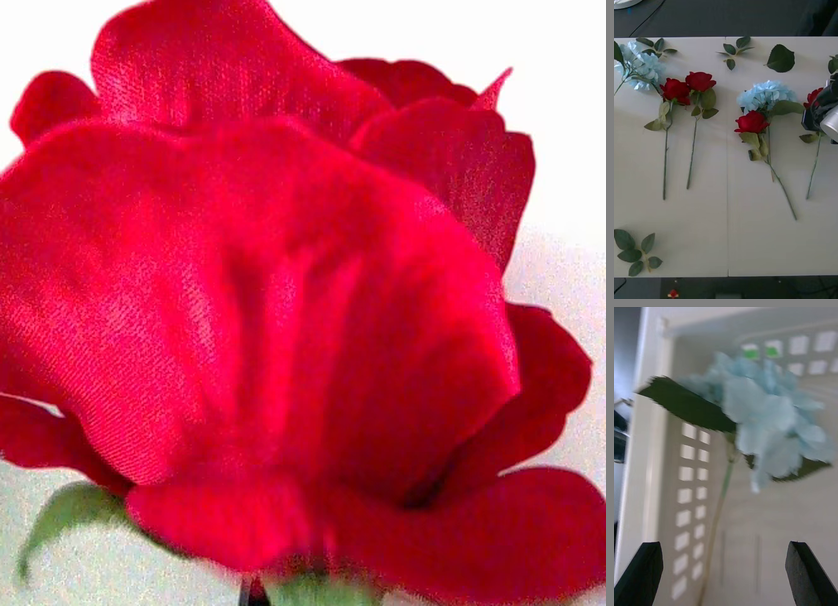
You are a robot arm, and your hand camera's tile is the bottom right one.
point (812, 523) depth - 22.6cm
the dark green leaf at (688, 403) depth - 15.9cm
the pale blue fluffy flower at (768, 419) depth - 14.9cm
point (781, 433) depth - 15.2cm
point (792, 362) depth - 21.4cm
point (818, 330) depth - 17.2cm
